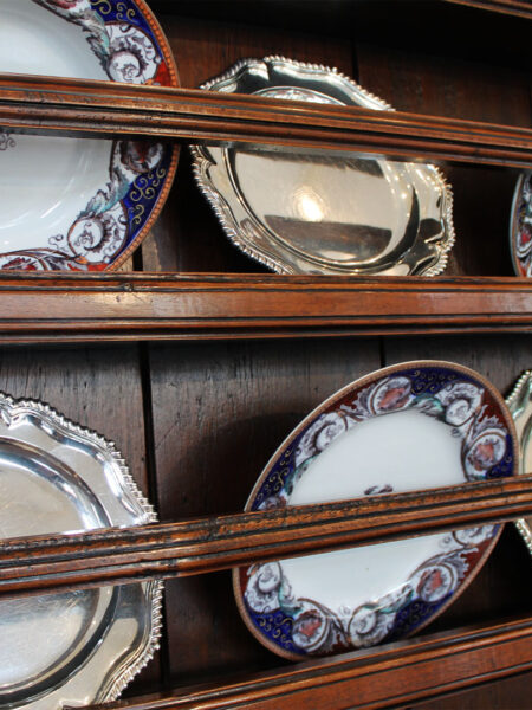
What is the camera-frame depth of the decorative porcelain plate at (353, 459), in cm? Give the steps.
Opposite edges: (383, 368), (381, 644)
True size across the line of sight ≈ 20.2 cm
Apparent size = sqrt((383 - 381)^2 + (644 - 368)^2) = 276 px
Focal length ≈ 730 px
Distance = focal length * true size / apparent size = 730 * 20.2 / 276 = 53.4 cm
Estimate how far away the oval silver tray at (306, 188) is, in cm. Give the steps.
Opposite edges: (196, 182), (448, 183)
True size across the line of sight ≈ 20.1 cm
Apparent size = sqrt((448 - 196)^2 + (183 - 182)^2) = 252 px
Distance = focal length * true size / apparent size = 730 * 20.1 / 252 = 58.2 cm
